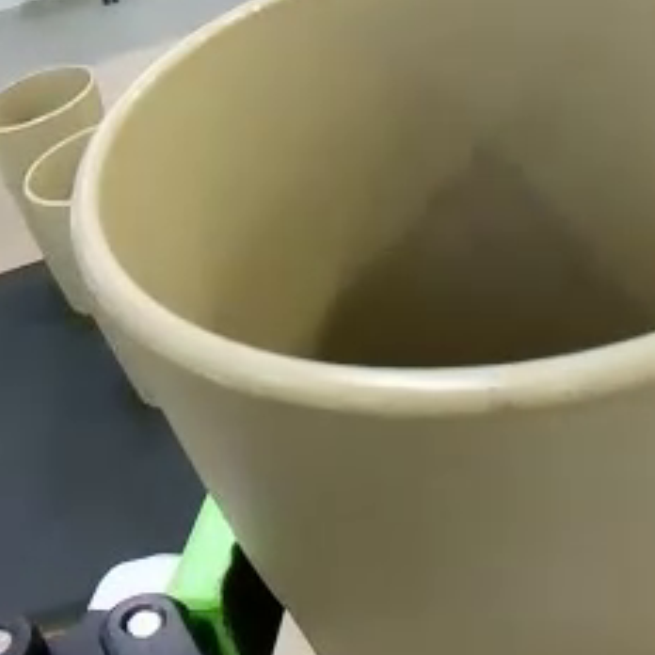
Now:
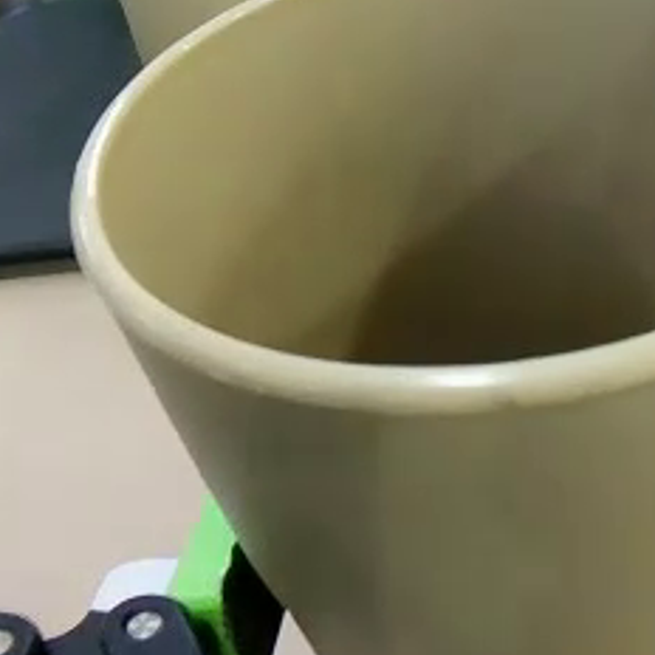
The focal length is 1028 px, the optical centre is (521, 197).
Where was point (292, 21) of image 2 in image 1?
moved
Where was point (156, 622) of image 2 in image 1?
on the gripper
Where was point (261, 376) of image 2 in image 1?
on the gripper
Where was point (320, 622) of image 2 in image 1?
on the gripper
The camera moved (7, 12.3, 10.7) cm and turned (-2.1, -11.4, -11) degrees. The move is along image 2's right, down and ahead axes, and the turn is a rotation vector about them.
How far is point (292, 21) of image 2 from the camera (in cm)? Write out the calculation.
Match in image 1: it moved, so can't triangulate
Depth ~ 12.2 cm
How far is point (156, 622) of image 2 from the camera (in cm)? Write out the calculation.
Match in image 1: it moves with the camera, so can't triangulate
Depth ~ 9.7 cm
